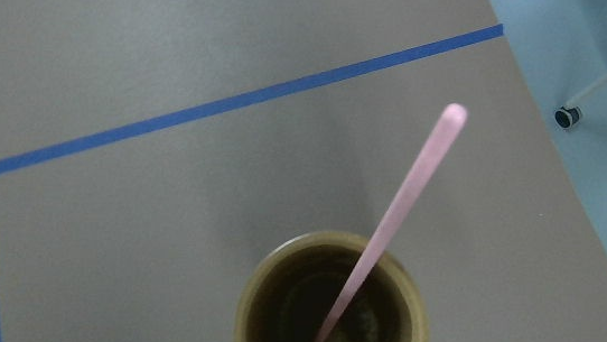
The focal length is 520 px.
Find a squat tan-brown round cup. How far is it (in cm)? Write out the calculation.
Location: (316, 242)
Edge pixels: (235, 325), (426, 325)
Apparent span = 426 - 235 = 191 px
Real span ≈ 8.1 cm
Depth = focal length · real span / apparent span = 520 · 8.1 / 191 = 22.1 cm
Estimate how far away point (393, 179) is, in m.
0.374
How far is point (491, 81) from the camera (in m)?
0.403
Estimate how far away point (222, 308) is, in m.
0.341
